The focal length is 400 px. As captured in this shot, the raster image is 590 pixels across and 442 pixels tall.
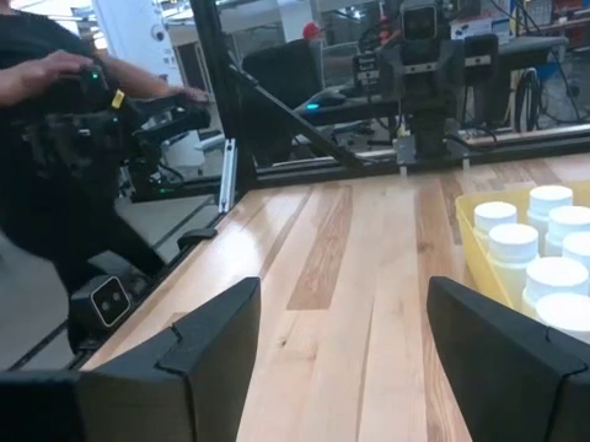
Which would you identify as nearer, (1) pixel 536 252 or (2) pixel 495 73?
(1) pixel 536 252

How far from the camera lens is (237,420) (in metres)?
0.086

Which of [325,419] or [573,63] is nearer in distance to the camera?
[325,419]

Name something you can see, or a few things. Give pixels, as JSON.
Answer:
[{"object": "person", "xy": [49, 147]}]

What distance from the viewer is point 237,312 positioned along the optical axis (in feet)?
0.269

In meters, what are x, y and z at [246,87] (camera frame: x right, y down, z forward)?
(-0.088, -0.245, 0.738)

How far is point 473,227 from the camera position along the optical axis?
38.6 centimetres

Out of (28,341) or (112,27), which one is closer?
(28,341)

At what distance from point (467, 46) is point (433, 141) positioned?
0.212 metres

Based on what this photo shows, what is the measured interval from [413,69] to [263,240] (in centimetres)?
30.9

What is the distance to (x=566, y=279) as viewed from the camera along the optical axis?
26.0cm

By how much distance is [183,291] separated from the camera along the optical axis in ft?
1.603

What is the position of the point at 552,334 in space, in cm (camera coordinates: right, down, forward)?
(4.7, 2.1, 7.0)

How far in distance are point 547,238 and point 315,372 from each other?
8.95 inches

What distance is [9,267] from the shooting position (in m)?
2.732

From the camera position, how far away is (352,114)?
1217 millimetres

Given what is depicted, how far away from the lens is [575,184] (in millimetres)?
381
